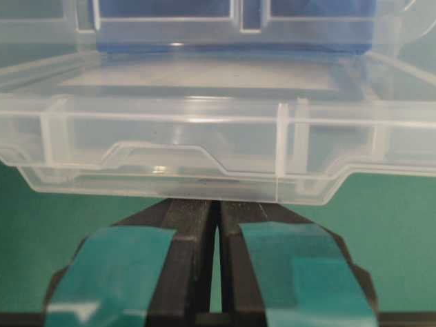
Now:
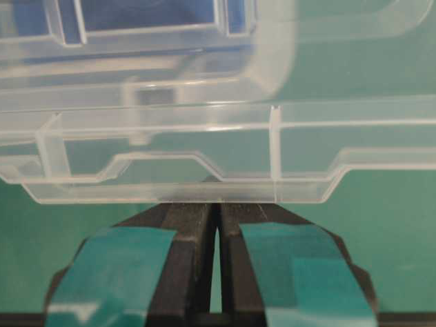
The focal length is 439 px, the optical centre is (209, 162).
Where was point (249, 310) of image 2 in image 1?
on the gripper
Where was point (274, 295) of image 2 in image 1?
on the gripper
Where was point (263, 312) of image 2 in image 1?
on the gripper
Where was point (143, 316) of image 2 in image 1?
on the gripper
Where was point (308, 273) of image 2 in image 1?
on the gripper
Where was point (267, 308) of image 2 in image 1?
on the gripper
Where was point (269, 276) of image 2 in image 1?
on the gripper
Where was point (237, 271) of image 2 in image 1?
on the gripper
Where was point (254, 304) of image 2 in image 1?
on the gripper
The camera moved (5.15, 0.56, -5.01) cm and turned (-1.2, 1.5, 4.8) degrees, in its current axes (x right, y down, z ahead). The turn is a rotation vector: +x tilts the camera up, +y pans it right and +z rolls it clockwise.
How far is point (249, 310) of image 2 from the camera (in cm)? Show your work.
Match in image 1: it moves with the camera, so can't triangulate
Estimated depth ≈ 6.6 cm
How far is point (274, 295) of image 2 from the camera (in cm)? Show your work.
Match in image 1: it moves with the camera, so can't triangulate
Estimated depth ≈ 6.8 cm
